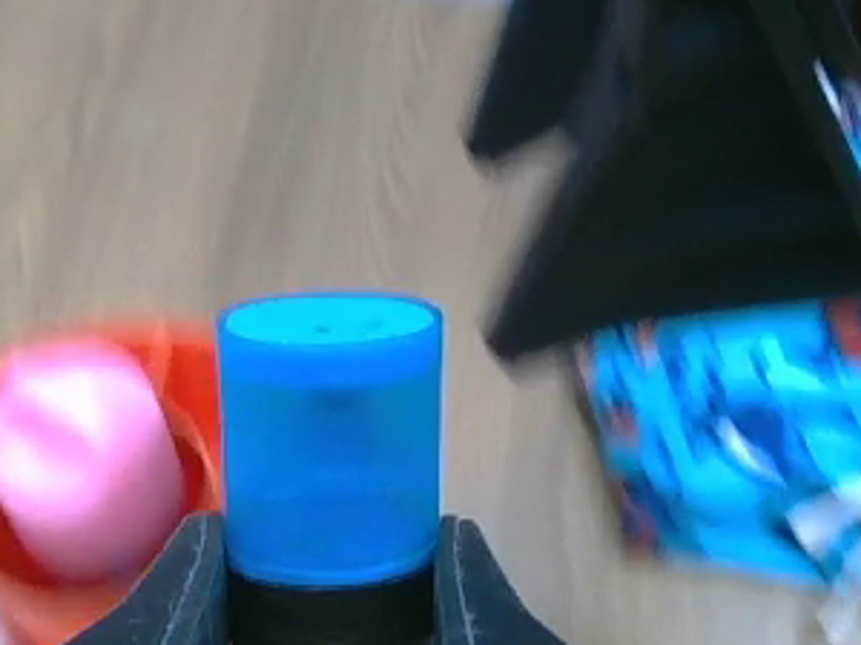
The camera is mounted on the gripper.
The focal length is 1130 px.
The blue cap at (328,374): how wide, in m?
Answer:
0.025 m or so.
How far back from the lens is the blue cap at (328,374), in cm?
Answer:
The blue cap at (328,374) sits about 12.1 cm away.
